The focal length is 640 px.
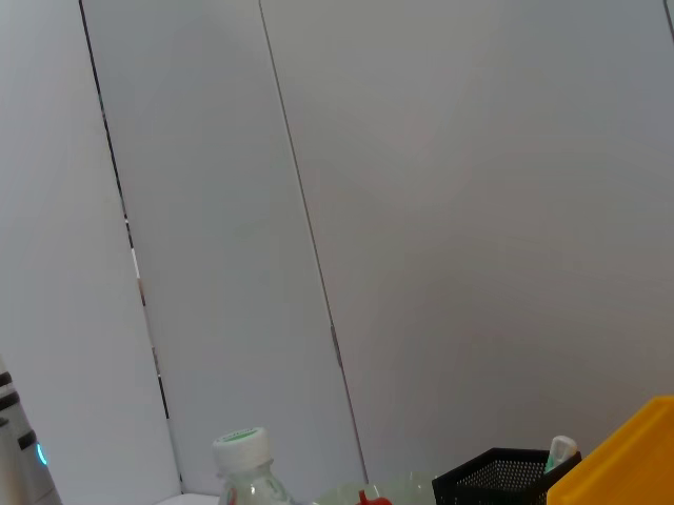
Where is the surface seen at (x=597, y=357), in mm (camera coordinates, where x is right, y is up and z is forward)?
(206, -84, 524)

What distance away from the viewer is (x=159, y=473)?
0.978 meters

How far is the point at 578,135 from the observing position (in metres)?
0.510

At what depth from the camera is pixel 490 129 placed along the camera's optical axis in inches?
22.06

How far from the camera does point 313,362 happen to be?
758mm

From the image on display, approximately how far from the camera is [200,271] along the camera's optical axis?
0.894 m

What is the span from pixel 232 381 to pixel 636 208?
0.578 metres

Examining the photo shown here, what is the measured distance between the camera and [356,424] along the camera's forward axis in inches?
28.41

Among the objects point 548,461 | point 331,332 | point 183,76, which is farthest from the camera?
point 183,76

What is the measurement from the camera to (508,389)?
1.910 ft

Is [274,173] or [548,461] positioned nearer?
[548,461]

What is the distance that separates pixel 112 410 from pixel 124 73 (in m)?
0.503

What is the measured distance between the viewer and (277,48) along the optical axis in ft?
2.399

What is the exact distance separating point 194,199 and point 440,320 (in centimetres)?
42.3

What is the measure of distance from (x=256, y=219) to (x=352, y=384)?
0.238 m

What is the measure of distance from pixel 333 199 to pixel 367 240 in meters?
0.064

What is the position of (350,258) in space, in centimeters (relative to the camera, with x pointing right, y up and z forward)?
(0.7, -0.4, 69.6)

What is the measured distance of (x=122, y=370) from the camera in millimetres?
968

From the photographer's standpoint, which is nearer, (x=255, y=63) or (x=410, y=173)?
(x=410, y=173)

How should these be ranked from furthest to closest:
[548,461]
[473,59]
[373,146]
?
[373,146], [473,59], [548,461]

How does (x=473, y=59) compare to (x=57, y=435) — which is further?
(x=57, y=435)

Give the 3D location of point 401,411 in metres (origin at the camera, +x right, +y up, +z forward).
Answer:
(0.061, -0.166, 0.673)

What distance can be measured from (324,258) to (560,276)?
0.276m
